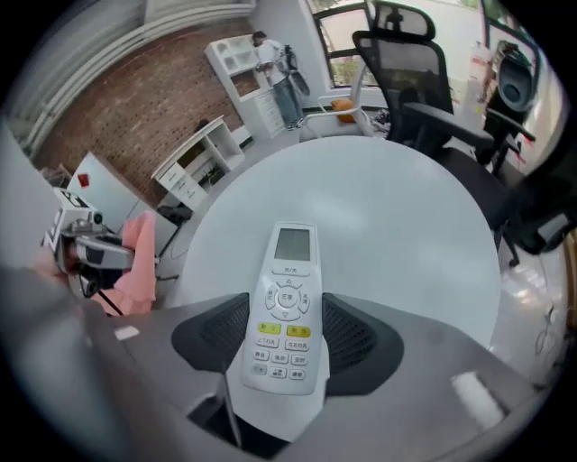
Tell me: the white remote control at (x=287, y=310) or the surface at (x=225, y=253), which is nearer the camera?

the white remote control at (x=287, y=310)

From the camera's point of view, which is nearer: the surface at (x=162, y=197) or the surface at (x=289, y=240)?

the surface at (x=289, y=240)

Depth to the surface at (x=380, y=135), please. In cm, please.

125.8 cm

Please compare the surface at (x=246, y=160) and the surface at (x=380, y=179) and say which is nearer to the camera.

the surface at (x=380, y=179)

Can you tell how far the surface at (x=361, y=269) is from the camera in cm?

12.1 cm

